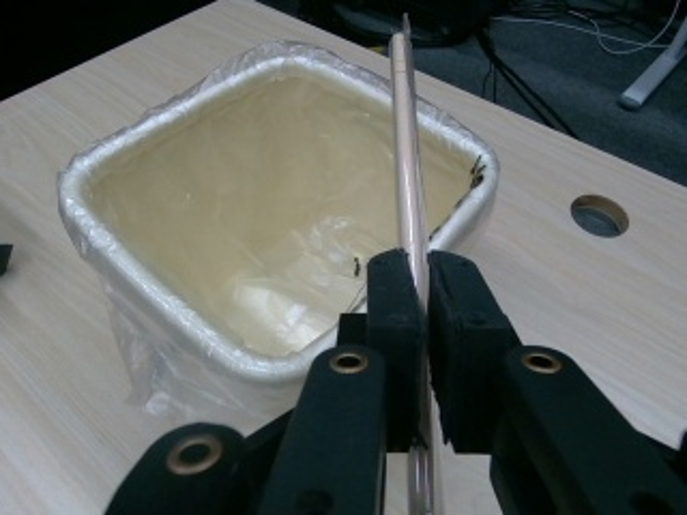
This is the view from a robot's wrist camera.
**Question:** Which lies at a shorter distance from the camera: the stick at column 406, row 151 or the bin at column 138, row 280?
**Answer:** the stick

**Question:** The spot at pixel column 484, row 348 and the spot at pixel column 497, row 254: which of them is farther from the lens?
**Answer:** the spot at pixel column 497, row 254

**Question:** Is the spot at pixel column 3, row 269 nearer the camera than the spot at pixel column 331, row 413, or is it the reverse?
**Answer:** the spot at pixel column 331, row 413

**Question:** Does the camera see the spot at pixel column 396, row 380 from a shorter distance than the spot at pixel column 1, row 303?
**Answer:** yes

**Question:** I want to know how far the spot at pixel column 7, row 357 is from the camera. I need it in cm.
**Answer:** ~33 centimeters

